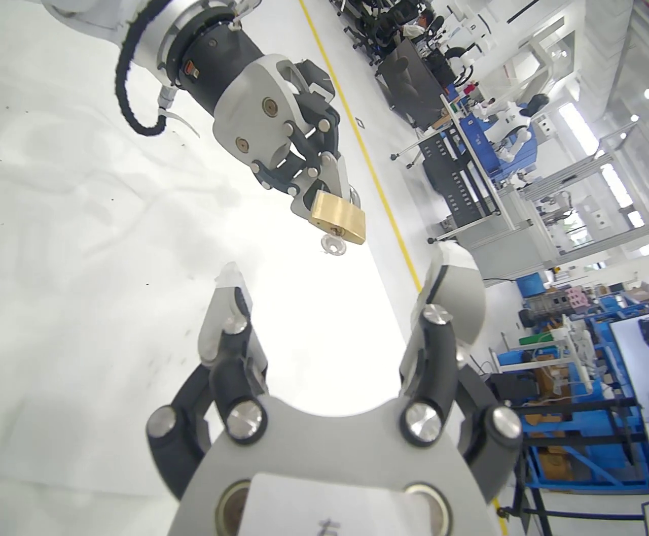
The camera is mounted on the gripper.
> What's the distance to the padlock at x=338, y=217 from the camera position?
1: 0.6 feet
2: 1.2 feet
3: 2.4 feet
1
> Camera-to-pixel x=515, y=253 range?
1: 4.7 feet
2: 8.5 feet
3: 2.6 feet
2
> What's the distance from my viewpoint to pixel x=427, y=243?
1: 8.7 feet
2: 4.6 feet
1
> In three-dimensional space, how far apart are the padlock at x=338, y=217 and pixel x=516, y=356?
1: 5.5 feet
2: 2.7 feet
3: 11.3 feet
3
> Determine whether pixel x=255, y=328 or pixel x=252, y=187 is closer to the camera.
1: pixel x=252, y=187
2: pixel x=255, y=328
2
